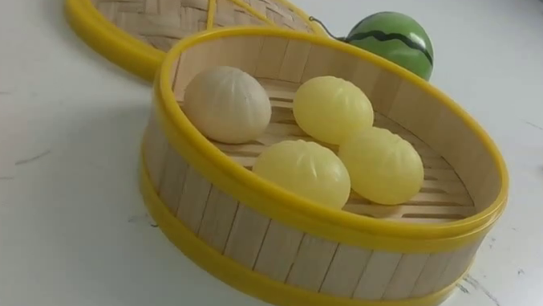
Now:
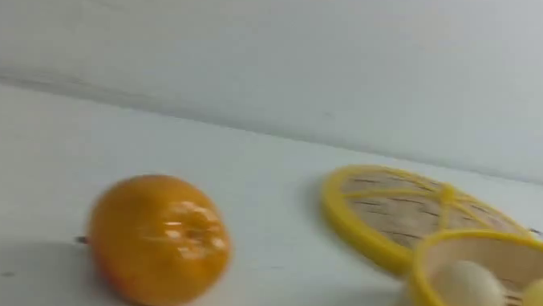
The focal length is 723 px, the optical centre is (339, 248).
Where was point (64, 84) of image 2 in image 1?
out of view
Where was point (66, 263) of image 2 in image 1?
out of view
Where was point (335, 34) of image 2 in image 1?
out of view
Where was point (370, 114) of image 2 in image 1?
out of view
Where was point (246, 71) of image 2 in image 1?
out of view
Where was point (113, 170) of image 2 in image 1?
out of view
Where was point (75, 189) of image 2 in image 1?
out of view
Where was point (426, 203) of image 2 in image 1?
out of view
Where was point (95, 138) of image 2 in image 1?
out of view
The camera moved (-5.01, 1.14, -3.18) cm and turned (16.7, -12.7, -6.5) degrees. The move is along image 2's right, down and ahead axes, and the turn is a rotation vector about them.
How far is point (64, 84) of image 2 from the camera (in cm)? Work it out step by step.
Match in image 1: out of view, so can't triangulate
Depth ≈ 67.7 cm
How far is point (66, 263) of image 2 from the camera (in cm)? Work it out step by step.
Match in image 1: out of view, so can't triangulate
Depth ≈ 44.5 cm
